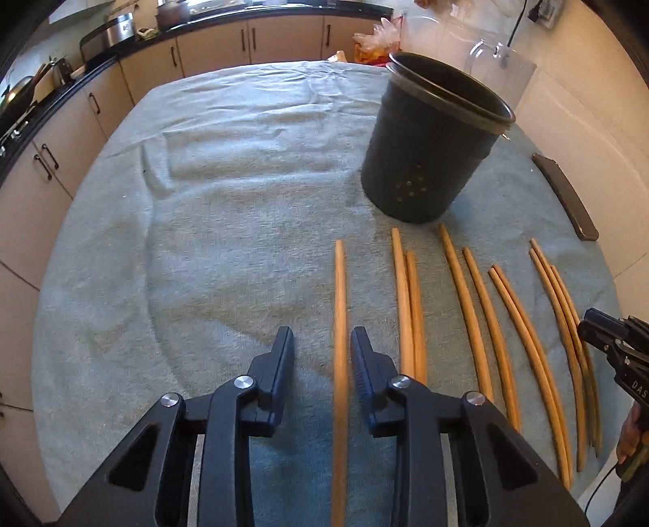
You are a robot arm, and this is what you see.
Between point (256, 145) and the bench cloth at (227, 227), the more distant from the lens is point (256, 145).
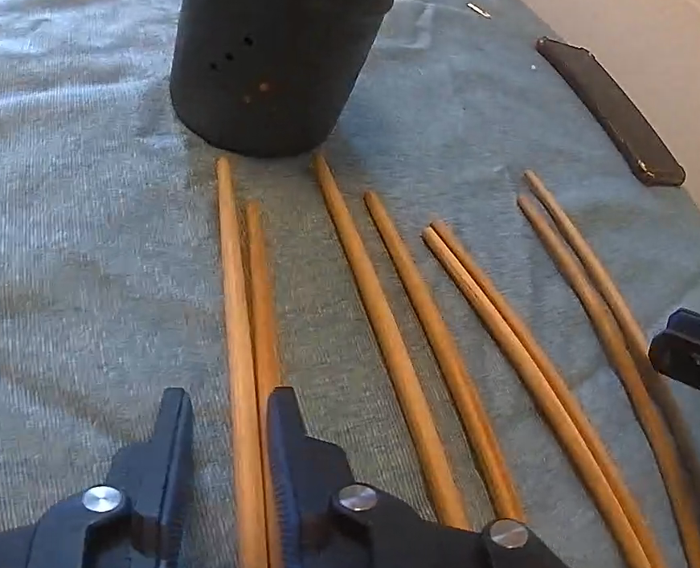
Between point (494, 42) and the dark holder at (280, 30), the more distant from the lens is point (494, 42).
